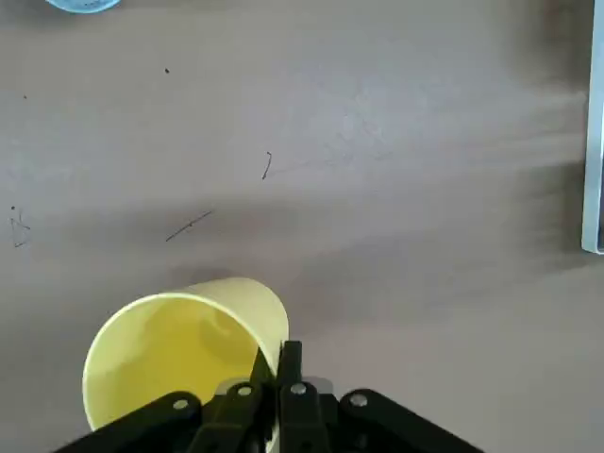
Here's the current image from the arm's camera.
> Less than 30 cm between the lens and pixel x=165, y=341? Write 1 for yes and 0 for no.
1
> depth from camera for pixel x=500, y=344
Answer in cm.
30.1 cm
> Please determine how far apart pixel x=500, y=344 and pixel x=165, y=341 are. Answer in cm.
26.3 cm
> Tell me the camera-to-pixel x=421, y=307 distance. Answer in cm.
29.4 cm
